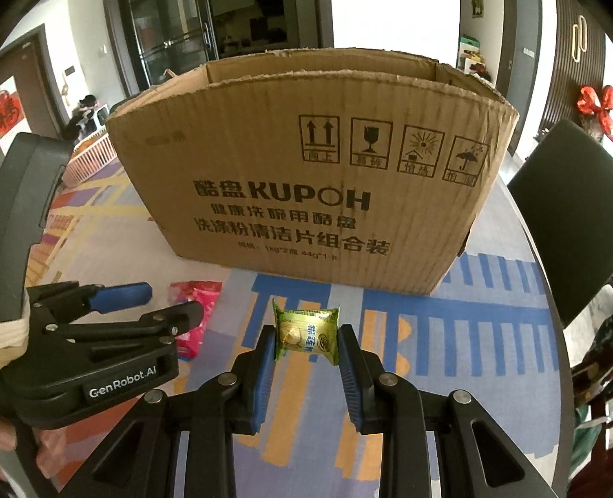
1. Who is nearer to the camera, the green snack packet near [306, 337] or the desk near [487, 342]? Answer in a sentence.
I'd say the green snack packet.
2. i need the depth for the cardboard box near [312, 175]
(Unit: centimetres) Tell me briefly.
Depth: 11.7 cm.
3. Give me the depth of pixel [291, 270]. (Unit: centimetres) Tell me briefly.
Maybe 19.2 cm.
